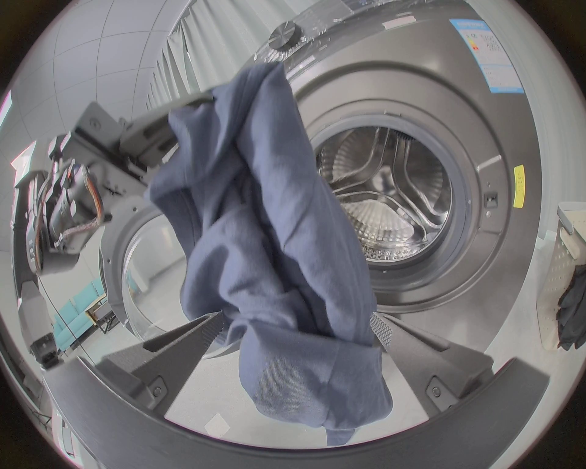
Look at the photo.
**Question:** What's the camera depth reading for the surface at (273,167)? Report lengths in cm. Roughly is fine.
**Answer:** 8 cm

**Question:** Find the distance between the surface at (375,323) and the camera. Report lengths in cm. Roughly is fine.
**Answer:** 9 cm

**Question:** Find the depth of the surface at (397,118). Report lengths in cm. Roughly is fine.
**Answer:** 15 cm

**Question:** Let me know the depth of the surface at (327,239). Report lengths in cm. Roughly is fine.
**Answer:** 9 cm

**Question:** Tell me how far into the scene the surface at (308,241) sits, measured from the camera. Report lengths in cm. Roughly is fine.
**Answer:** 8 cm

**Question:** When you look at this photo, can you tell me which of the two, the surface at (291,122) or the surface at (316,129), is positioned farther away from the camera that took it?
**Answer:** The surface at (316,129)

